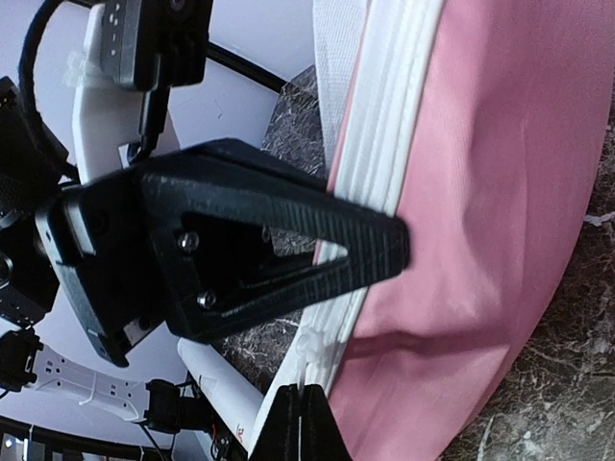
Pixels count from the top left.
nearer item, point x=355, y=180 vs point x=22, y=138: point x=355, y=180
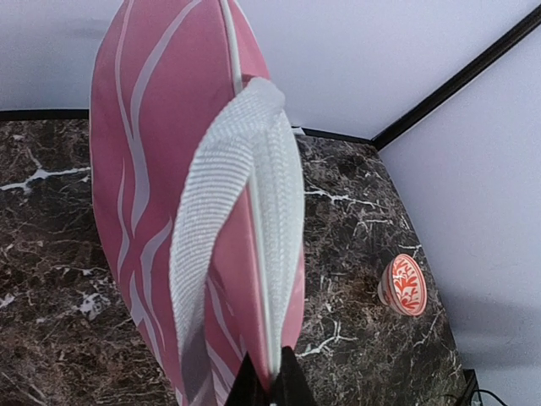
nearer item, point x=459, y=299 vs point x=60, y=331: point x=60, y=331
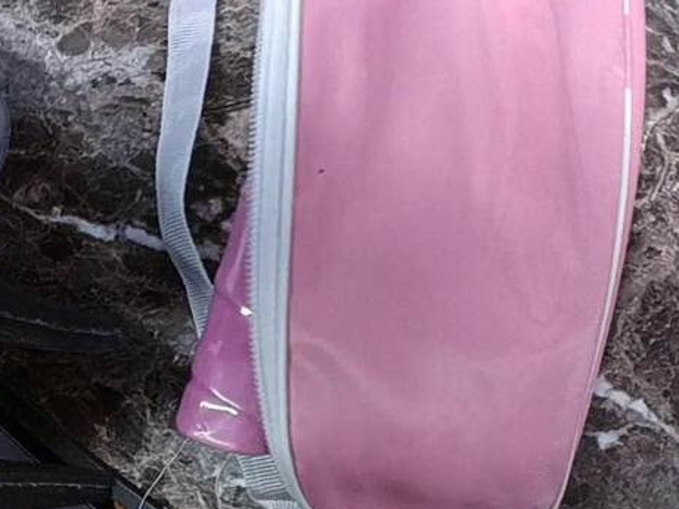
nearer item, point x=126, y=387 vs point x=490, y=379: point x=490, y=379
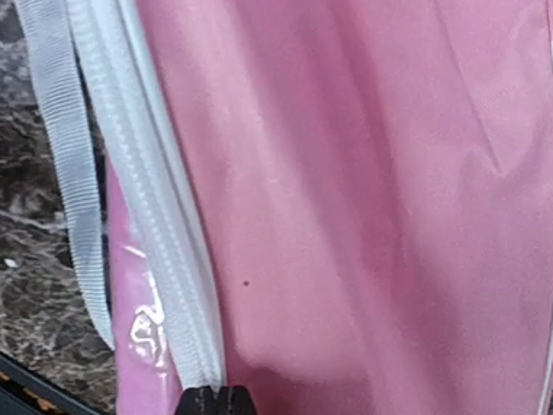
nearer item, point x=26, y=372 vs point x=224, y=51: point x=224, y=51
